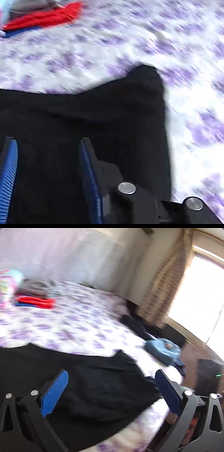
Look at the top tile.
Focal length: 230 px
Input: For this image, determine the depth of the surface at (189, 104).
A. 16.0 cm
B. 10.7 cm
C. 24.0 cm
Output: C. 24.0 cm
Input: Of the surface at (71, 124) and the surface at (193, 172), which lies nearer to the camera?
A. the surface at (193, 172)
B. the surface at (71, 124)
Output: A. the surface at (193, 172)
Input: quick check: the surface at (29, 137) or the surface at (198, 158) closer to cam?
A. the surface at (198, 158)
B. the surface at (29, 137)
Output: A. the surface at (198, 158)
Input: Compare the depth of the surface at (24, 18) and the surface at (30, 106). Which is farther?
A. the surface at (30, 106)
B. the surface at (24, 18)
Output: B. the surface at (24, 18)
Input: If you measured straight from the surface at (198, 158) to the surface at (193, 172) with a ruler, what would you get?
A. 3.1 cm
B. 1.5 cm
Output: B. 1.5 cm
